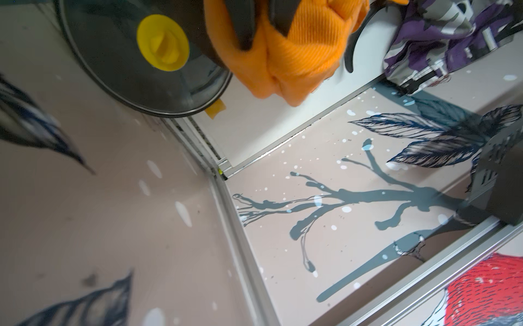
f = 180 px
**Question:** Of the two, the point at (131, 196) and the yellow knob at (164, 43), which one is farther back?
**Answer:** The yellow knob at (164, 43).

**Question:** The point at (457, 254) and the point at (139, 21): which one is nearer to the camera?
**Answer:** The point at (139, 21), by the look of it.

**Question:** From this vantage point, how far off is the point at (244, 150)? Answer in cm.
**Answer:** That's 51.7 centimetres.

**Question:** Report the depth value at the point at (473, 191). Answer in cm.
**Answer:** Maybe 30.8 centimetres.

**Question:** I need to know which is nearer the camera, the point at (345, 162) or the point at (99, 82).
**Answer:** The point at (99, 82) sits closer.

